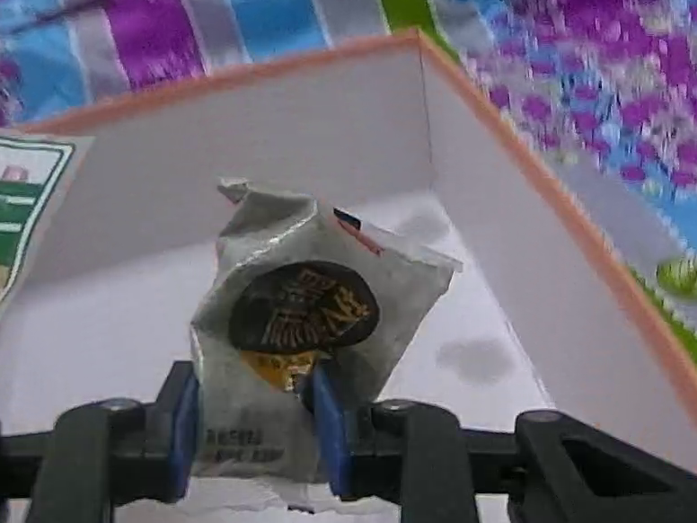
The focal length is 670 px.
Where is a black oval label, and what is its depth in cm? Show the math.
Position in the image: (304, 299)
Opposite edges: (230, 310), (380, 310)
Span in the image = 380 − 230 = 150 px
Actual span ≈ 3.5 cm
Depth = focal length × actual span / span in the image = 670 × 3.5 / 150 = 15.6 cm
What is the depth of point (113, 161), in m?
0.398
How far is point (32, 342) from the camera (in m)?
0.405
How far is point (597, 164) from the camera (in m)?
0.421
